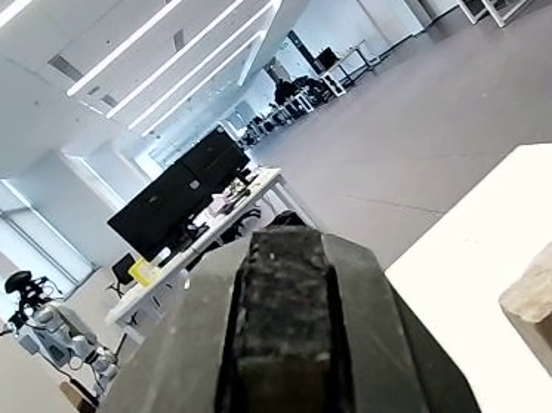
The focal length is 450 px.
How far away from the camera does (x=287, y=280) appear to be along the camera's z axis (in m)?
0.073

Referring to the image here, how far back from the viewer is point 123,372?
6.3cm

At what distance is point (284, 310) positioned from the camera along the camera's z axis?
0.068 meters

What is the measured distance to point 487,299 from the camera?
0.488 m

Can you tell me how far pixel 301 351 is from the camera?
0.062 m

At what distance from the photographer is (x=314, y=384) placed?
2.48 inches

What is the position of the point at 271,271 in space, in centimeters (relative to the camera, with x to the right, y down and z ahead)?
(-0.1, 1.1, 7.4)

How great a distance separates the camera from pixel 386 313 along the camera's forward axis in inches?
2.62

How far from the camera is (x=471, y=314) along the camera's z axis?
489 mm

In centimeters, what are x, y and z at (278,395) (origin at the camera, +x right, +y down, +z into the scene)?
(0.0, 2.7, 6.4)

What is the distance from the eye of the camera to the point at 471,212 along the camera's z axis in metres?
0.659
